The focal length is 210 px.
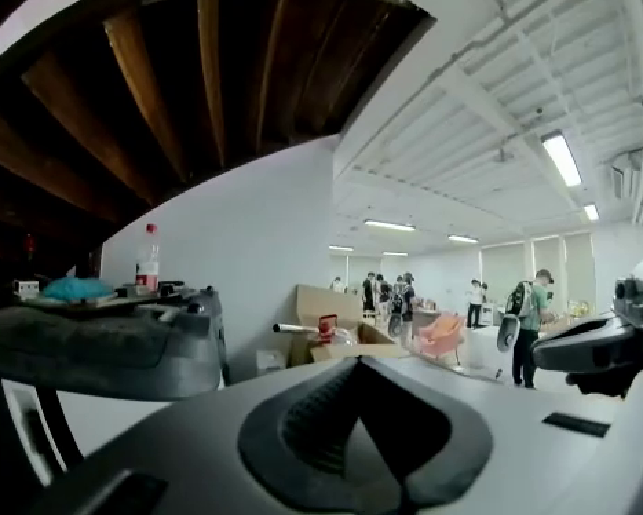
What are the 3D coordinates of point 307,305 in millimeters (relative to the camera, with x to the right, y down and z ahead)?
(-109, 362, 1574)

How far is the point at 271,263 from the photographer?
5.273ft

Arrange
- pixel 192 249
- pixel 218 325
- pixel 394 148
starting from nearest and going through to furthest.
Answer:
pixel 218 325, pixel 192 249, pixel 394 148

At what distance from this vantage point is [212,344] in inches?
17.18

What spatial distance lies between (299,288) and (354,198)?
8.263ft

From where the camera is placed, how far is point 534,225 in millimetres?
3581

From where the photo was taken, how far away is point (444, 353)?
3.138 meters

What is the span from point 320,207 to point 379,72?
1136mm

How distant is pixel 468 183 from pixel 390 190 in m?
1.267

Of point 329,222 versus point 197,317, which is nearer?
point 197,317

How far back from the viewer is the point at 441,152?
1.962 m

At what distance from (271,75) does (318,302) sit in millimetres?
1548

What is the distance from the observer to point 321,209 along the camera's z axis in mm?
1789

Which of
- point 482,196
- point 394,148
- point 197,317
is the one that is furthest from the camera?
point 482,196

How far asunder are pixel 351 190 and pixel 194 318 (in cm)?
323.7

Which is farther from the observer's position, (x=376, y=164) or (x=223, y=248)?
(x=376, y=164)

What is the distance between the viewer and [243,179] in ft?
5.001

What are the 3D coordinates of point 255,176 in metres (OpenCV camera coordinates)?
(-0.525, -0.623, 1.558)

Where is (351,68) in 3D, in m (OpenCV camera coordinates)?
(0.141, -1.132, 0.976)

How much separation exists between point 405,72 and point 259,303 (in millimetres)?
1832

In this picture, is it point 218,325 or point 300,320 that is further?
point 300,320

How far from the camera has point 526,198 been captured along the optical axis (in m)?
2.598

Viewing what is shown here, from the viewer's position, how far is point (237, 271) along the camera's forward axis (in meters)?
1.508
